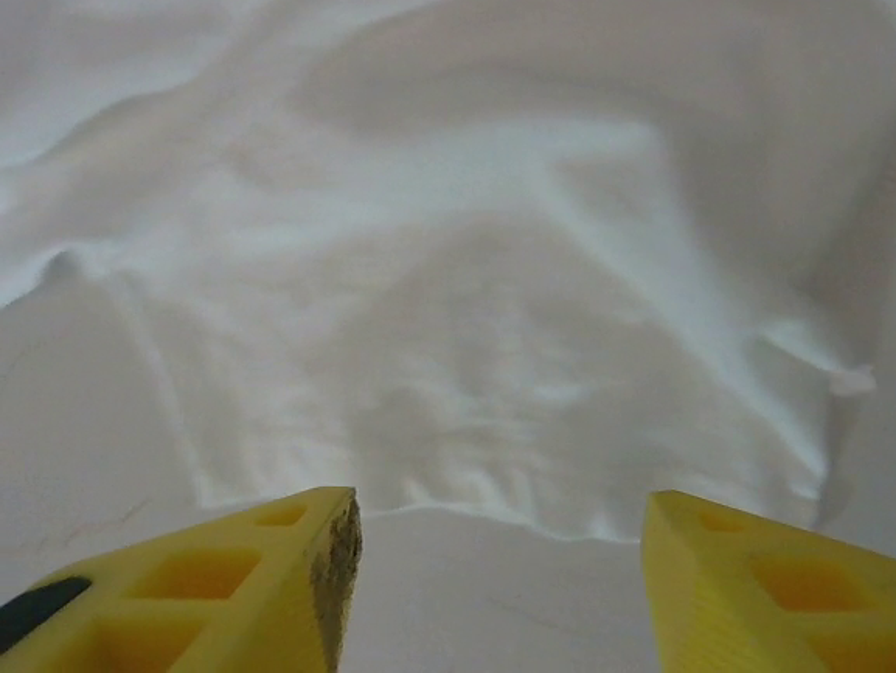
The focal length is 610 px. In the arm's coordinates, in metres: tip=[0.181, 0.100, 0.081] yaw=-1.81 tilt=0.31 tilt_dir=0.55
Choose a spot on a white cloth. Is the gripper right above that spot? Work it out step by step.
White cloth: at (454, 215)
Going straight down, the gripper lands at: (559, 367)
Error right in the picture ≈ -0.028 m
Error up in the picture ≈ 0.038 m
Picture right, in the arm's axes = (cos(yaw), sin(yaw)) = (cos(-1.81), sin(-1.81)) = (-0.237, -0.972)
Picture up, in the arm's axes = (-sin(yaw), cos(yaw)) = (0.972, -0.237)
Move = error right × picture right + error up × picture up = -0.028 × (-0.237, -0.972) + 0.038 × (0.972, -0.237) = (0.044, 0.018) m
New position = tip + move = (0.181, 0.100) + (0.044, 0.018) = (0.225, 0.118) m
Distance to move = √(0.044² + 0.018²) = 0.048 m
Lined up (within 0.02 m)? 0.048 ≥ 0.02, so no
